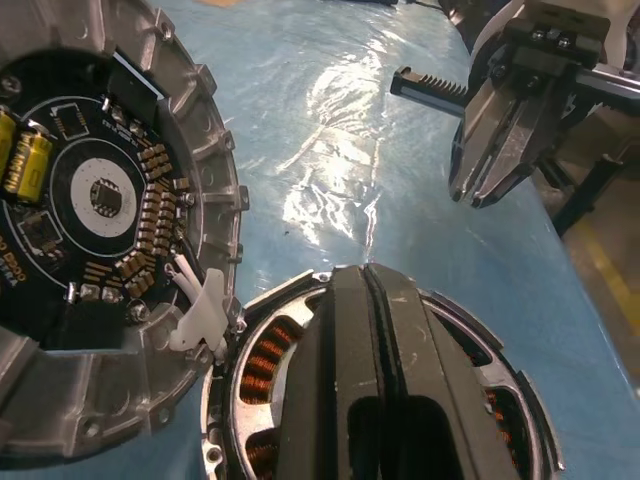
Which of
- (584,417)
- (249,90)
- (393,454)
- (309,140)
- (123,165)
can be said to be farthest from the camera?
(249,90)

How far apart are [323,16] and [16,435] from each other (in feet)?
1.98

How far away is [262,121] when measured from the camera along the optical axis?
27.9 centimetres

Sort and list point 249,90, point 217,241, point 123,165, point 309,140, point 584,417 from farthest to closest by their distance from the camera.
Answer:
point 249,90
point 309,140
point 584,417
point 217,241
point 123,165

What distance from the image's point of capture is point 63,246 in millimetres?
80

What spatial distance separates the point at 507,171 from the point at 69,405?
0.442 feet

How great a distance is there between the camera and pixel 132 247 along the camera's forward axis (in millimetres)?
95

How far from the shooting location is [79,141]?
83 millimetres

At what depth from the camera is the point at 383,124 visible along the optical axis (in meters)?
0.32

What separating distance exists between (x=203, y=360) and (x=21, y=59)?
0.251 ft

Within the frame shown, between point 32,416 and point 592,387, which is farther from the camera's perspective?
point 592,387

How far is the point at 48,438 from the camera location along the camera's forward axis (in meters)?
0.07

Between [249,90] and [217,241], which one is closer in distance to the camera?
[217,241]

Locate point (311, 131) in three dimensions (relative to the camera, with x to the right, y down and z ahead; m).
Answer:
(-0.008, -0.082, 0.285)

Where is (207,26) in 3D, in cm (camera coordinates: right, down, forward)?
(-12.2, -23.2, 41.0)

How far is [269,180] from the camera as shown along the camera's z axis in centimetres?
22.8

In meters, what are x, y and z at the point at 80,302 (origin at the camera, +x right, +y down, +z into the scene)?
(-0.050, 0.012, 0.080)

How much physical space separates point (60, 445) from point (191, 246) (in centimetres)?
5.4

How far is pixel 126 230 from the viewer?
0.10 metres

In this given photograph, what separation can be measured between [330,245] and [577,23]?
0.14m

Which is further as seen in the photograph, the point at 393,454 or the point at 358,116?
the point at 358,116

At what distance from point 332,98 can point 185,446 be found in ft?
0.96

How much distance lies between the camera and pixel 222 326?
110mm
